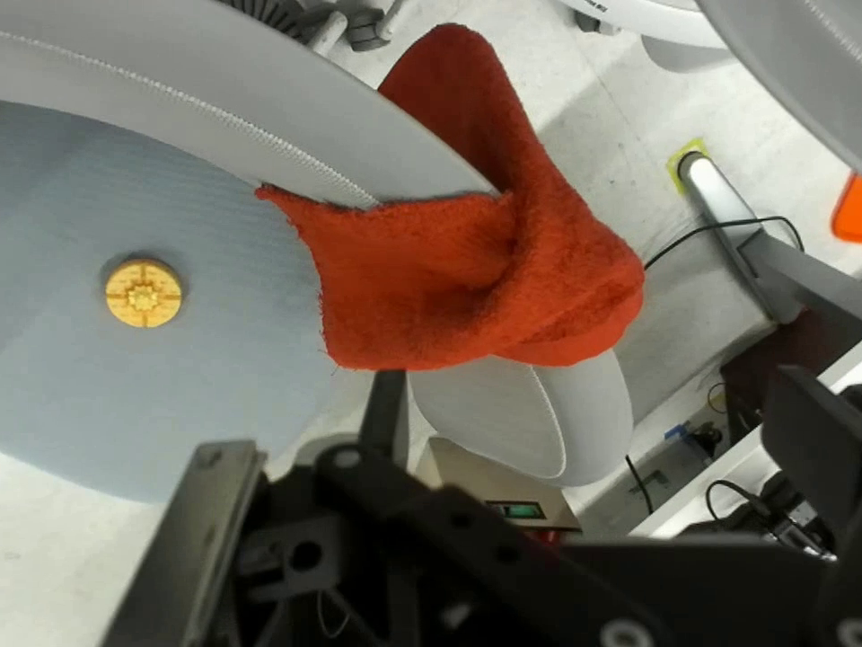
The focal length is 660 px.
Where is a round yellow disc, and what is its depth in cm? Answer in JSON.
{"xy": [143, 292], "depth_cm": 69.3}
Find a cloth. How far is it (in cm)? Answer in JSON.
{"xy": [473, 270], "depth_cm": 30.6}
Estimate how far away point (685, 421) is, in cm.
156.0
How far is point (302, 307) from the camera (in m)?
0.768
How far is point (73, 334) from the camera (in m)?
0.706
